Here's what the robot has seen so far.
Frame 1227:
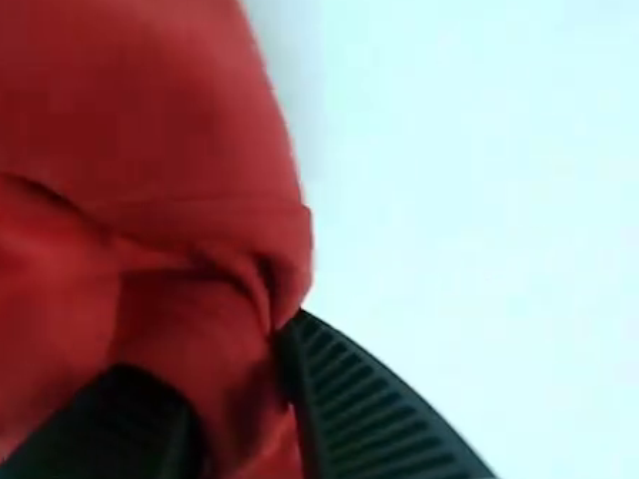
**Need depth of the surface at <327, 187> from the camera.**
13.7 cm

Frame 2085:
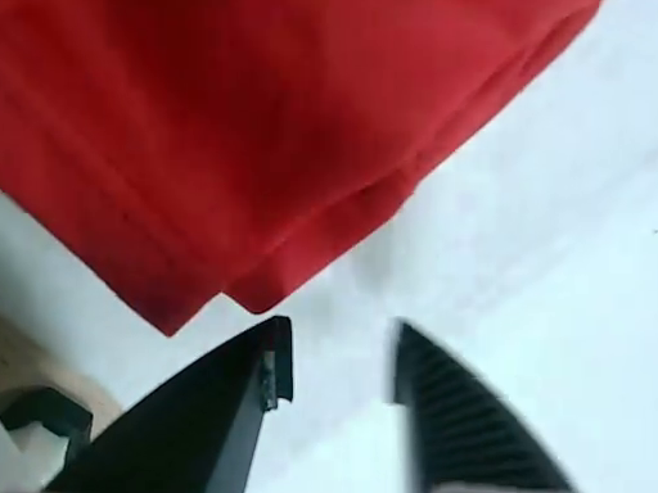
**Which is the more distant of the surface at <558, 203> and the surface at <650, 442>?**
the surface at <650, 442>

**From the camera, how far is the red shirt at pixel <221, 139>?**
12.2 cm

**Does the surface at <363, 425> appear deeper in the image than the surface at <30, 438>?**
yes

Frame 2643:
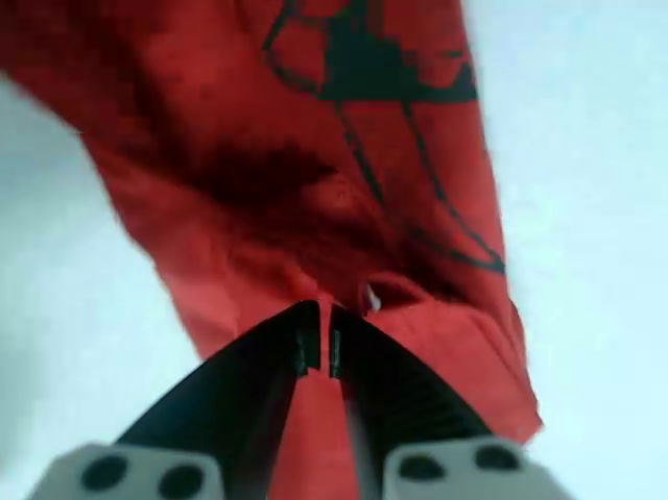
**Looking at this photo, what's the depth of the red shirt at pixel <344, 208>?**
15.2 cm

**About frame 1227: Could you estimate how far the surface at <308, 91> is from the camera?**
13.0 cm

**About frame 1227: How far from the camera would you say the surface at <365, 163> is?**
13.6 cm

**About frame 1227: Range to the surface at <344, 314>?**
14.6 cm

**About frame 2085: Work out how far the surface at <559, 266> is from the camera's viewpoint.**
14.5 cm

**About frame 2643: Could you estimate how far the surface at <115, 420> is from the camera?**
18.0 cm

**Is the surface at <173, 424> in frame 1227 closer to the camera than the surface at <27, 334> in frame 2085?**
yes

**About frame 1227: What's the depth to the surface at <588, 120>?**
14.1 cm

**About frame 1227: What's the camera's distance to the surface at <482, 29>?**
13.2 cm

